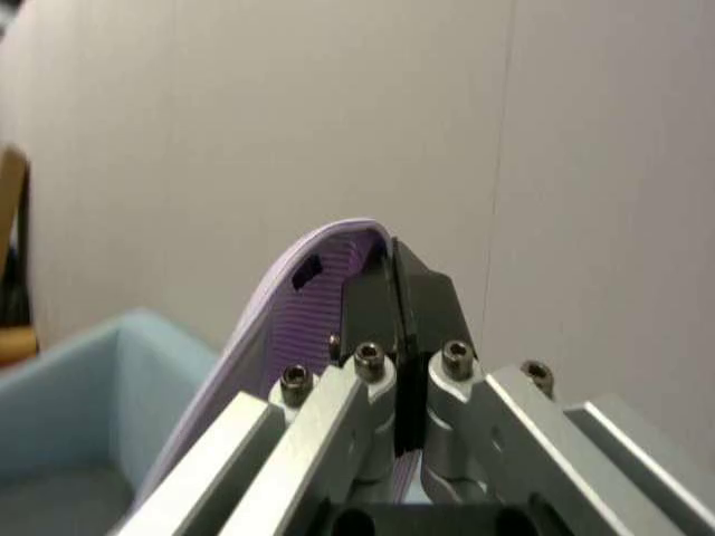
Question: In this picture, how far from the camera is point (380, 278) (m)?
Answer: 0.132 m.

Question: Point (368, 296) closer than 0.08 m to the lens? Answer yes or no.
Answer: No.

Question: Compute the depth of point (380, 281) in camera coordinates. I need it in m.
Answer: 0.130 m.

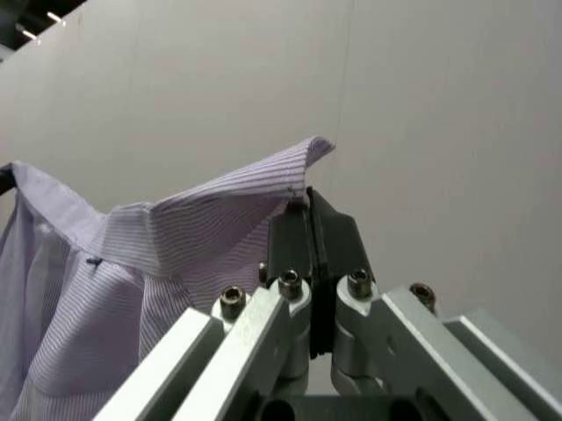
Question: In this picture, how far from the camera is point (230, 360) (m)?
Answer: 0.064 m.

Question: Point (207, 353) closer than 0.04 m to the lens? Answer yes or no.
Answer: No.

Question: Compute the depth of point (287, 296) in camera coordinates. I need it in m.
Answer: 0.089 m.

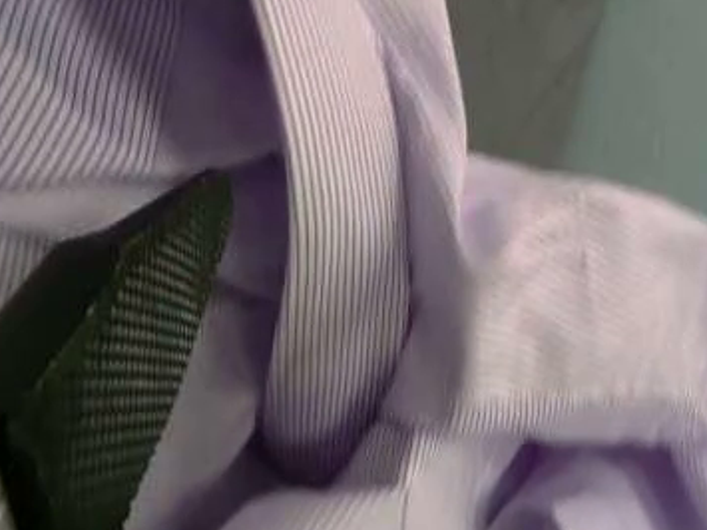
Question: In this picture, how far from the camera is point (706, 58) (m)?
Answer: 0.542 m.

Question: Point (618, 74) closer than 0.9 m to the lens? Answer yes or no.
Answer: Yes.

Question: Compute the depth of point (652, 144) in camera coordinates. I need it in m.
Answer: 0.537 m.

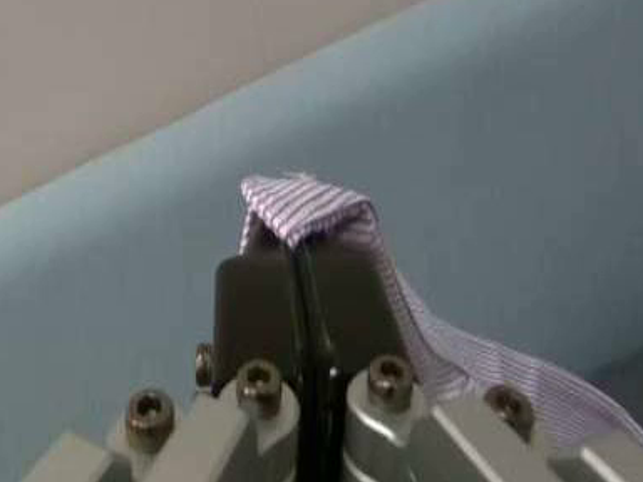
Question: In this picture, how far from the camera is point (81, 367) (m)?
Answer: 0.549 m.

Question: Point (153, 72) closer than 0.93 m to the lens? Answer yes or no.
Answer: Yes.

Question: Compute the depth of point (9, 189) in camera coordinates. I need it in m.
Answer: 0.593 m.

